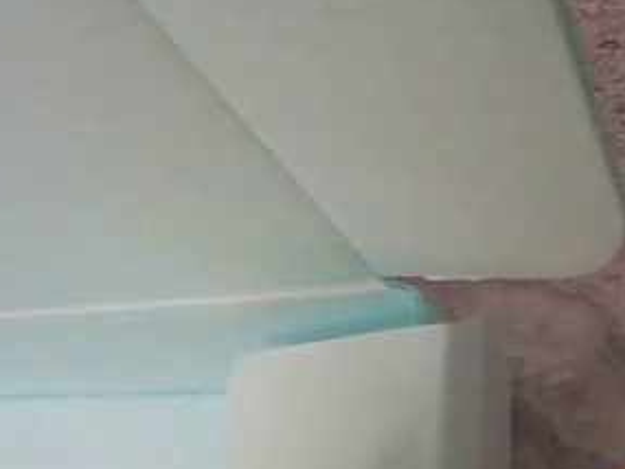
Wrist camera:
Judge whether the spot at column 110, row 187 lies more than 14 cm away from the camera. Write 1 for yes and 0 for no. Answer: 0
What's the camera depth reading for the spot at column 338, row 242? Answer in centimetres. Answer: 9.3 cm.
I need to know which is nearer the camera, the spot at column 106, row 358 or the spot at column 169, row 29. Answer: I'd say the spot at column 169, row 29.
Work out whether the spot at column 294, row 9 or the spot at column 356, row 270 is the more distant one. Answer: The spot at column 356, row 270, by depth.
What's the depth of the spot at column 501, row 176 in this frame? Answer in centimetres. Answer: Around 7.5 cm.
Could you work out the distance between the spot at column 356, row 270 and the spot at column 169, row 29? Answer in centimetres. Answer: Roughly 4.1 cm.
